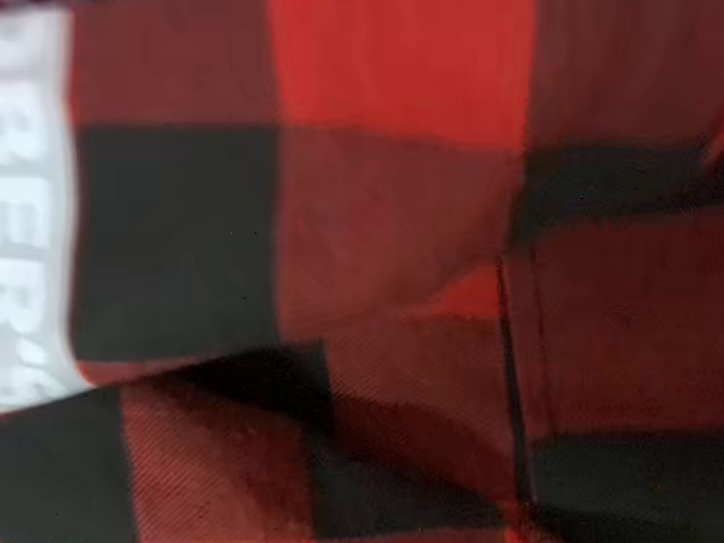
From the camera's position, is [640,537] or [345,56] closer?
[345,56]

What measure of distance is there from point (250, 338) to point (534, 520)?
0.07 meters

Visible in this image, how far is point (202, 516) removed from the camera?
140 millimetres

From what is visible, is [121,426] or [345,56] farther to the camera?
[121,426]

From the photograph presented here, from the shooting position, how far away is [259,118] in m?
0.12

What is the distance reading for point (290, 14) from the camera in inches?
4.47

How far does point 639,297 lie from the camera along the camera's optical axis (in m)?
0.14

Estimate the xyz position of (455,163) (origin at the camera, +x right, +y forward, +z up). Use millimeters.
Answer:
(13, 108, 14)

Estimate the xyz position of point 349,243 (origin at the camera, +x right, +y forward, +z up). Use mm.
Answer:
(-2, 113, 4)

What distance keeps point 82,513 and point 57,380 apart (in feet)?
0.11

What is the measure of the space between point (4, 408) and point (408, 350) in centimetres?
8.4

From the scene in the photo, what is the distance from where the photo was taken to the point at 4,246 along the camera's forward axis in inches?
5.19

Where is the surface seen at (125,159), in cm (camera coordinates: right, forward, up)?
(-4.1, 12.3, 1.7)

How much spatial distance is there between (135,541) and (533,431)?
0.09m

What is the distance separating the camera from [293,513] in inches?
5.45

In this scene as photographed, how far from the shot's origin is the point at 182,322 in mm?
122

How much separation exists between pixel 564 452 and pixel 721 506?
0.03 metres

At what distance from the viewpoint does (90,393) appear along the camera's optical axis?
0.474 ft

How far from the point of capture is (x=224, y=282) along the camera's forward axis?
11.9 cm
